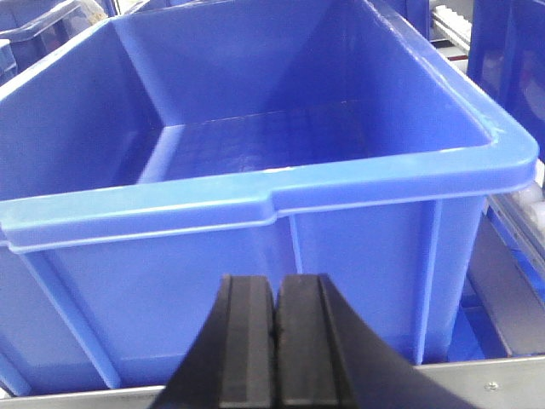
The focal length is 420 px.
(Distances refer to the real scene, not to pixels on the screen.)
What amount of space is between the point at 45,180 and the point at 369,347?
375 mm

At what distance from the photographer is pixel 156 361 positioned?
27.0cm

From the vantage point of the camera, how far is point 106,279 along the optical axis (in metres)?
0.22

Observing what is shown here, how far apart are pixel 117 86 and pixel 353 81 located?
0.31m

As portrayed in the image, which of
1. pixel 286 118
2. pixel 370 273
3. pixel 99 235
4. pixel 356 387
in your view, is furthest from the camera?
pixel 286 118

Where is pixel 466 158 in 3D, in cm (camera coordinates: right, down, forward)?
(8.3, -1.4, 18.0)

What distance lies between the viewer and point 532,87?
1.523ft

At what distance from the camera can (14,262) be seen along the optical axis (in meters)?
0.21

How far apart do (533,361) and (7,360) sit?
1.079 feet

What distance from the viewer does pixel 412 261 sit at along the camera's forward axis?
22.2 cm

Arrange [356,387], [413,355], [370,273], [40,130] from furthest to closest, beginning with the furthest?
[40,130] → [413,355] → [370,273] → [356,387]

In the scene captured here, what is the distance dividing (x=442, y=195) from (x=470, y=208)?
2.6cm

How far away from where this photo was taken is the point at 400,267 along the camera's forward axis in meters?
0.23

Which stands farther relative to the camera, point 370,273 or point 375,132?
point 375,132

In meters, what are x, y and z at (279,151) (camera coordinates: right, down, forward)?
(0.010, -0.051, 0.544)

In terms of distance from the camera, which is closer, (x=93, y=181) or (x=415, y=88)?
(x=415, y=88)

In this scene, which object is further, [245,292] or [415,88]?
[415,88]

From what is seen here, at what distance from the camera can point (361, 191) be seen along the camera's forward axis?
183 mm

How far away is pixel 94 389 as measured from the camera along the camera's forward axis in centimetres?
28.5

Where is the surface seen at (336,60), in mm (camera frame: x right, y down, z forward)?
(91, -183, 596)

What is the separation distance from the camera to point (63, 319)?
0.793 feet

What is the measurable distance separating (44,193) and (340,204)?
0.30m

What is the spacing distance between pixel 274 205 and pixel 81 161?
32.8 cm
